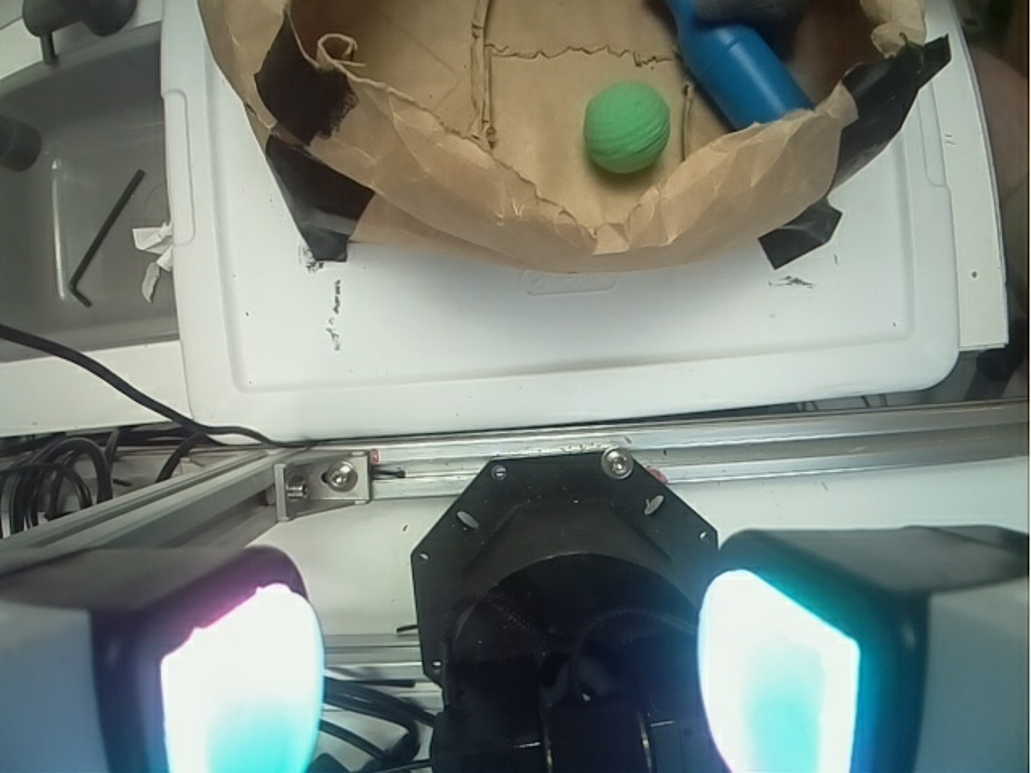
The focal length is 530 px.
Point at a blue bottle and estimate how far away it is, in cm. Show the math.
Location: (735, 66)
Endpoints: (699, 85), (761, 36)
Size in the image = √((761 - 699)² + (85 - 36)²) = 79 px
True size ≈ 3.4 cm
Depth = focal length · true size / size in the image = 530 · 3.4 / 79 = 22.8 cm
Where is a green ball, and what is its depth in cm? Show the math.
Location: (625, 128)
Endpoints: (626, 82), (626, 174)
Size in the image = 174 - 82 = 92 px
True size ≈ 4.2 cm
Depth = focal length · true size / size in the image = 530 · 4.2 / 92 = 24.2 cm
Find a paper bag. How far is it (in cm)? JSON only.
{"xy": [484, 194], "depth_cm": 15.9}
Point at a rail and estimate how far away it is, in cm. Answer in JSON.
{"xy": [435, 469], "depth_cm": 29.0}
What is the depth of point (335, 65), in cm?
15.3
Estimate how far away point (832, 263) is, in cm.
26.9
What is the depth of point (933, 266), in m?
0.265
